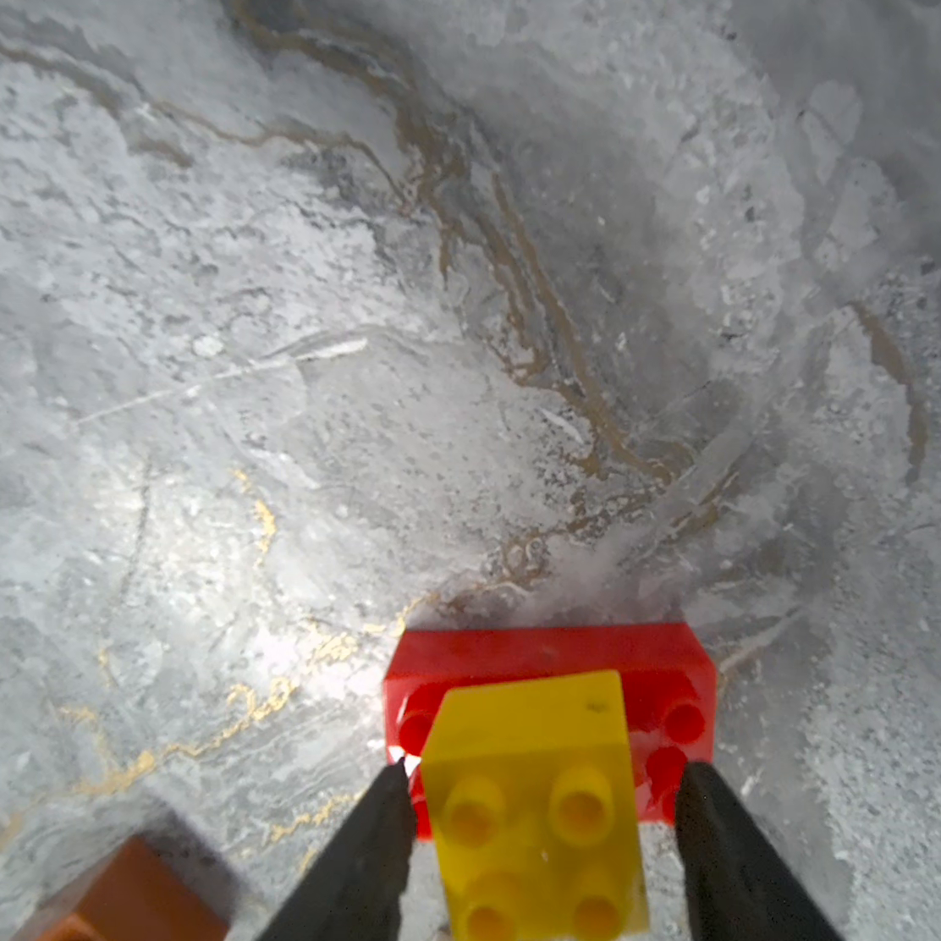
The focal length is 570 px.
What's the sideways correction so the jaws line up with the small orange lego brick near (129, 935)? 0.086 m to the left, approximately.
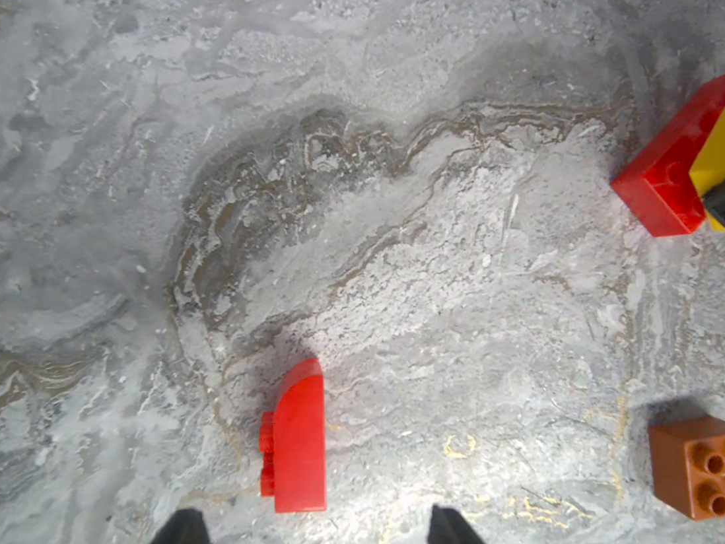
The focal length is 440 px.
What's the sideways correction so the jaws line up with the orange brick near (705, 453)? 0.158 m to the right, approximately.
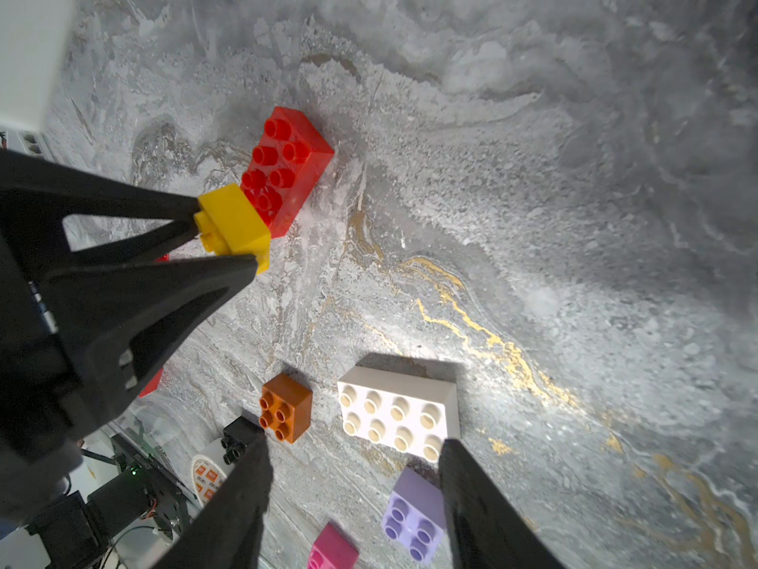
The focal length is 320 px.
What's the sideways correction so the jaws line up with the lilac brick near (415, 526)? 0.031 m to the right, approximately.
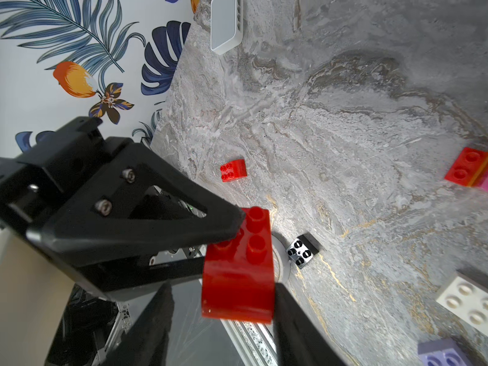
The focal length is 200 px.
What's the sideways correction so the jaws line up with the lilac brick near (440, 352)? 0.210 m to the right, approximately.
